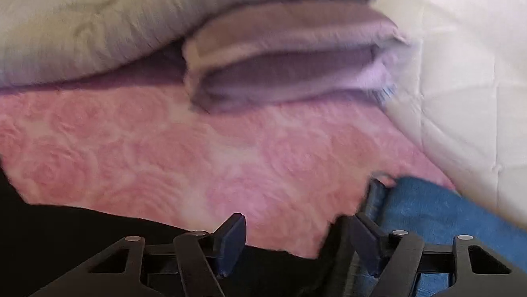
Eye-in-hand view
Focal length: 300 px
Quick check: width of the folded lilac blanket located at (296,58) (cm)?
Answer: 19.5 cm
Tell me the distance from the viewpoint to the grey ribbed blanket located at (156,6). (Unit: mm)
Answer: 463 mm
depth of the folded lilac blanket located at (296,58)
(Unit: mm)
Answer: 525 mm
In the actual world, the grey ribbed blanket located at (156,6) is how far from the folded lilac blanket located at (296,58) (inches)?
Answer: 11.0 in
